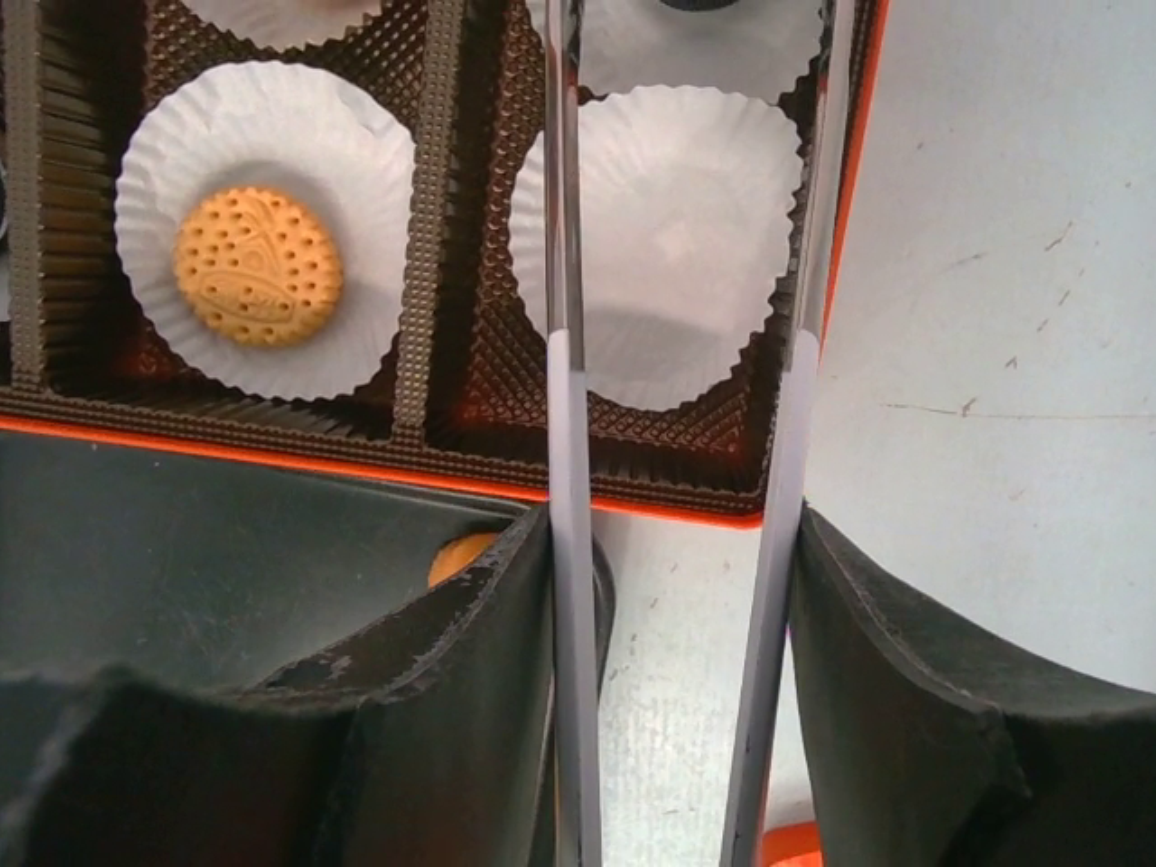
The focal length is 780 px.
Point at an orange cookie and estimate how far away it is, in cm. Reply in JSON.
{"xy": [257, 261], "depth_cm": 23.2}
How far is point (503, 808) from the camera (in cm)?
9.6
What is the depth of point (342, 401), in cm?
23.7
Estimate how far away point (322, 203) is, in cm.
23.4
